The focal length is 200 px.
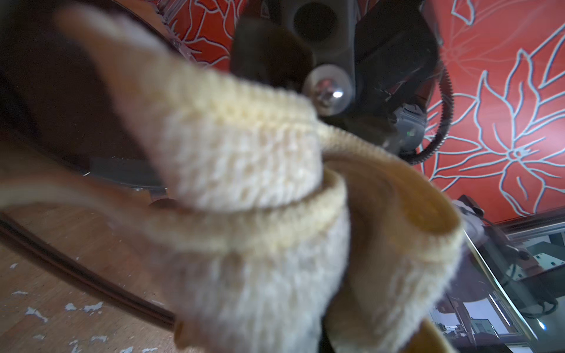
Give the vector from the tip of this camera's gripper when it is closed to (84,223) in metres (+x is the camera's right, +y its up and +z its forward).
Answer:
(-0.261, -0.014, 0.160)

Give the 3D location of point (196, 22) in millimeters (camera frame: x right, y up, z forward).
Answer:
(-277, 430, 610)

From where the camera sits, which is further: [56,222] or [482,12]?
[482,12]

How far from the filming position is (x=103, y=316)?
9.35 inches

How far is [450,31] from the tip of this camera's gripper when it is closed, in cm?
62.6

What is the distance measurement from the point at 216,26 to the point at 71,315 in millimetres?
678

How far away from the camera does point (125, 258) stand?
0.906 feet

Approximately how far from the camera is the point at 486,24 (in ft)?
1.411

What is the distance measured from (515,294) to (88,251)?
0.540 metres

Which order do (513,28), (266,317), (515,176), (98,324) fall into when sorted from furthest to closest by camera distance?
1. (515,176)
2. (513,28)
3. (98,324)
4. (266,317)

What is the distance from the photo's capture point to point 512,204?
544 millimetres

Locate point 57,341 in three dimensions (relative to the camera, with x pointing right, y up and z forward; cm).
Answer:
(-23.7, -16.7, 20.5)

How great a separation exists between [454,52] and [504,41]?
3.53 inches

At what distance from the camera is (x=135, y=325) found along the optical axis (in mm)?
258

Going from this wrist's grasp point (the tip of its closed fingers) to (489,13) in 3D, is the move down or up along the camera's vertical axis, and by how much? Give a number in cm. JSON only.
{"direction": "up", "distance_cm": 36.8}

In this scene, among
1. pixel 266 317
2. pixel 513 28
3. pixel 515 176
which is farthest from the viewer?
pixel 515 176

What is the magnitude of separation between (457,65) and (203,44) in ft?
2.318

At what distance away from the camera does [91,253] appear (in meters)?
0.251

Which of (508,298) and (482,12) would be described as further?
(482,12)

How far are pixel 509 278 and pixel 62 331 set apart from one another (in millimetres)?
519

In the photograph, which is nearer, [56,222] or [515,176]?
[56,222]

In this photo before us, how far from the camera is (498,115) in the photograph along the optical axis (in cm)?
48.1

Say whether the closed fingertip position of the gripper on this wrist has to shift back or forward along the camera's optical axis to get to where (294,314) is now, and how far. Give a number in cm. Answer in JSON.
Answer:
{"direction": "back", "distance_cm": 4.1}

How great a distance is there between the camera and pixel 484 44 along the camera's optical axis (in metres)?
0.442

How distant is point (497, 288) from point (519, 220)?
0.483m

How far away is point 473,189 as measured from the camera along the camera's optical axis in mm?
556

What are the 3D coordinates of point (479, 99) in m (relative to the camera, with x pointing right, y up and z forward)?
(0.473, 0.162, 0.481)
